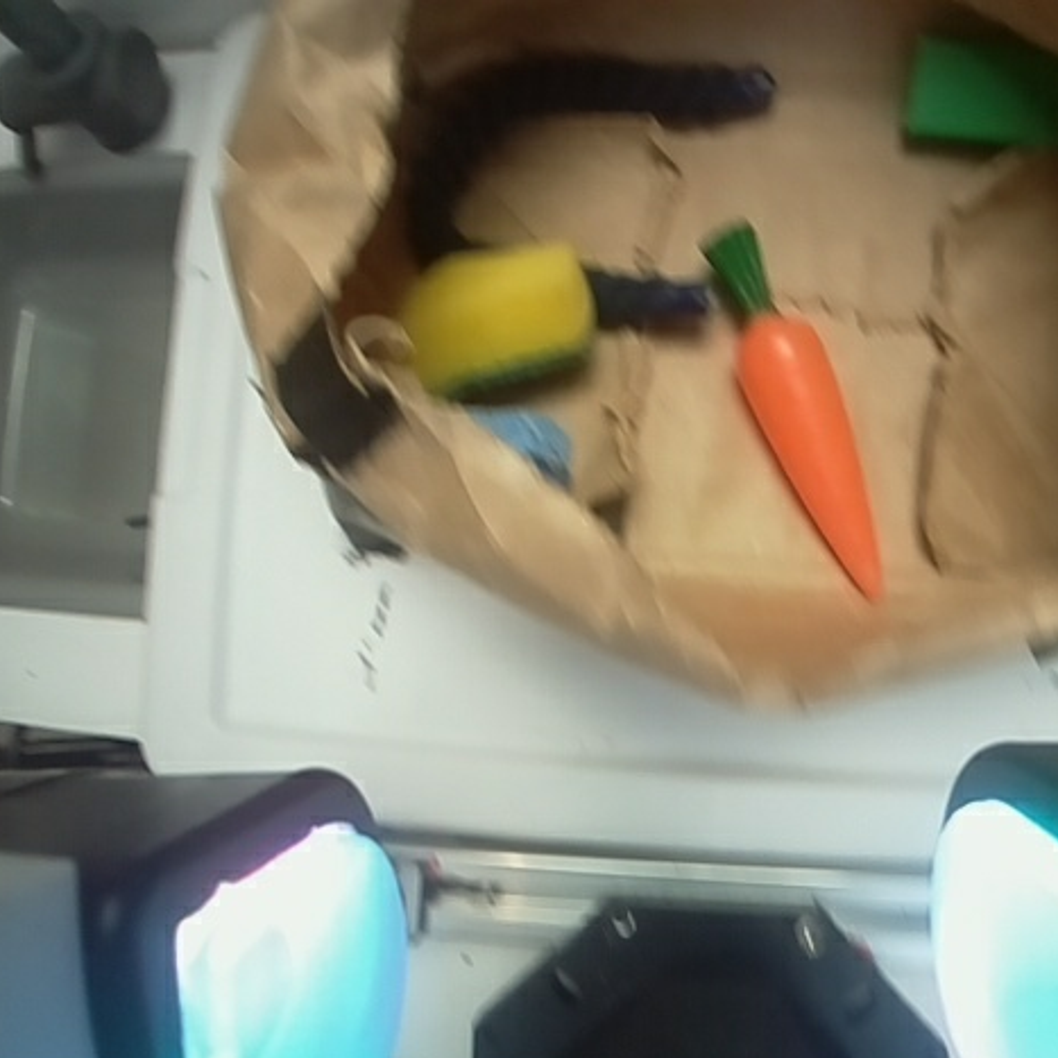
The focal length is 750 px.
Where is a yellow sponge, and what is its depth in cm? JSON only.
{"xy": [495, 318], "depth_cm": 22.4}
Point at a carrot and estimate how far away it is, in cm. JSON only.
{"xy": [787, 374], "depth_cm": 24.1}
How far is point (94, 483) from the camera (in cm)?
32.4
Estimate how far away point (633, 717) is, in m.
0.26
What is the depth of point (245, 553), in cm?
26.3
